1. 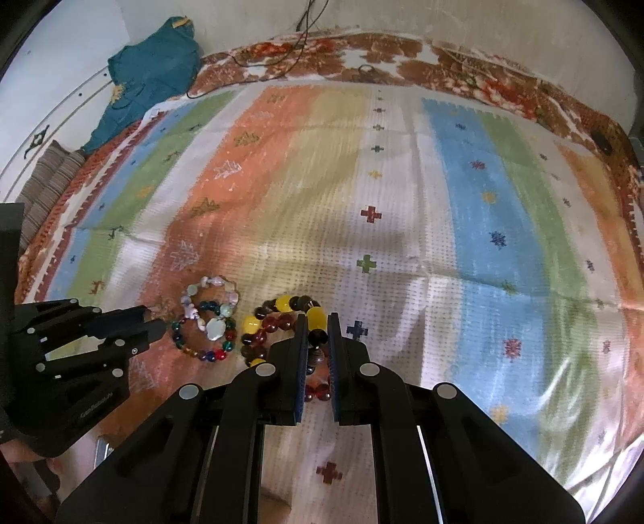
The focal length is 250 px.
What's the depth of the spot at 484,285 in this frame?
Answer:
7in.
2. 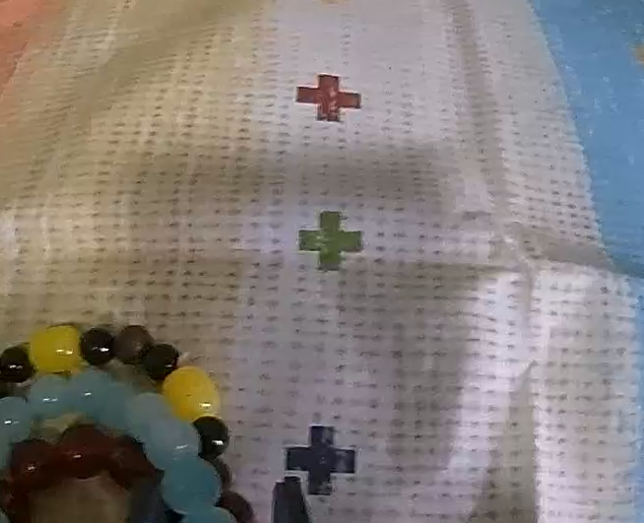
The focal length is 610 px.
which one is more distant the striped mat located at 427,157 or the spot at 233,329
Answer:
The striped mat located at 427,157.
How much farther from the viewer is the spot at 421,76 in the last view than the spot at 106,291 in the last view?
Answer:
2in.
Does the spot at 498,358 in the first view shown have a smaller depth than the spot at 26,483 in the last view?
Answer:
Nope.
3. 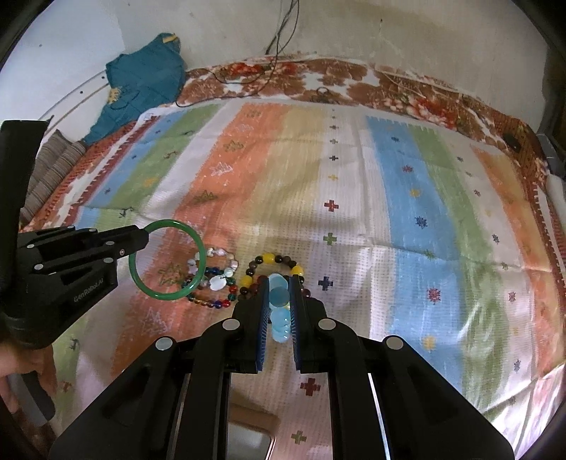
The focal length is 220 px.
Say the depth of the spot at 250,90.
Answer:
23in.
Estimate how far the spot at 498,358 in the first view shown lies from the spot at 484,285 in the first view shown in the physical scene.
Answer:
3in.
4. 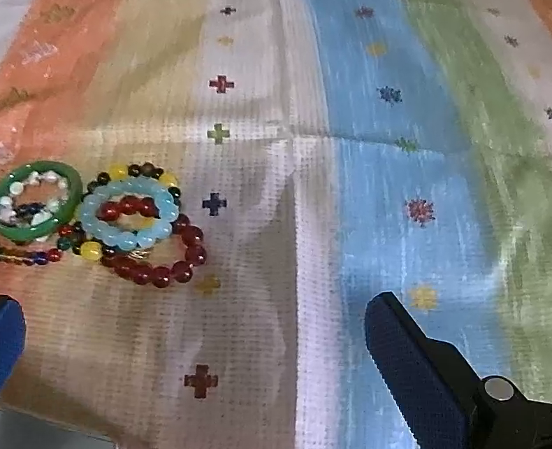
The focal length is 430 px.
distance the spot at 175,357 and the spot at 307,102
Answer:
8in.
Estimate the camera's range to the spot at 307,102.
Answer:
13in.
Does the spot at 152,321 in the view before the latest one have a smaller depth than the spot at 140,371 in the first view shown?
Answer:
Nope.
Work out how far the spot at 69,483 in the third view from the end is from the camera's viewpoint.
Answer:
5in.
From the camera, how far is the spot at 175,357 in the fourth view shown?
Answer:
9in.
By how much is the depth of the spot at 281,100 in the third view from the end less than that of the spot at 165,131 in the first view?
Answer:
8in.
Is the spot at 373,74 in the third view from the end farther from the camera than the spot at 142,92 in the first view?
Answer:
Nope.
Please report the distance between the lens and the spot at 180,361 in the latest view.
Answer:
9in.
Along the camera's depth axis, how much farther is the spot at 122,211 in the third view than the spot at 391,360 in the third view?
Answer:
10in.
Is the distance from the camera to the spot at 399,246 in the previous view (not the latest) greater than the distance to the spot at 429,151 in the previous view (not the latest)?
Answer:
Nope.
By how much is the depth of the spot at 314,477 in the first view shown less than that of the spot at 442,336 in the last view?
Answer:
5in.
